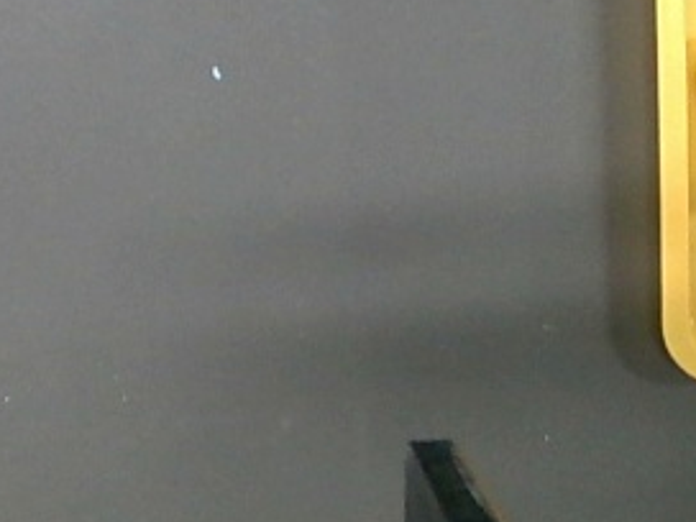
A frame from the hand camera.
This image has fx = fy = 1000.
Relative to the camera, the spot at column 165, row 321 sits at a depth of 558 mm.
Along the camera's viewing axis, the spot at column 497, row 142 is 559 mm out.
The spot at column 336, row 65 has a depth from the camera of 536 mm.
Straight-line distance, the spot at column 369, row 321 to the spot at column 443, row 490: 433 mm.
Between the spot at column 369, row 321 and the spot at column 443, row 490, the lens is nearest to the spot at column 443, row 490.
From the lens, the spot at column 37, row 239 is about 537 mm away.
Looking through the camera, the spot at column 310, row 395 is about 581 mm away.
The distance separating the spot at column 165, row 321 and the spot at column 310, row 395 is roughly 93 mm.
